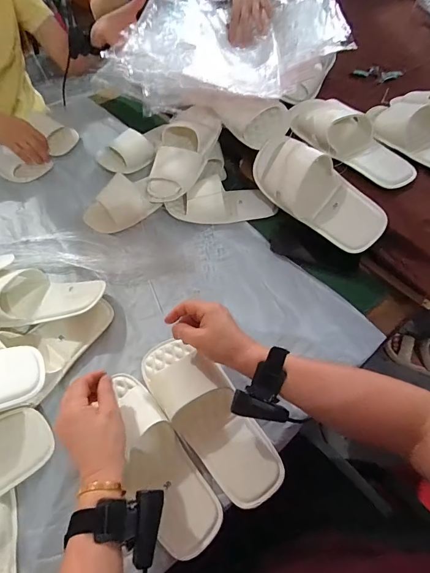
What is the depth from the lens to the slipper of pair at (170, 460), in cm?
46.1
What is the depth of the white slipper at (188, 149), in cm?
71.4
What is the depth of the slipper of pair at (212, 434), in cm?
49.1
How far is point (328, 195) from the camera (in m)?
0.611
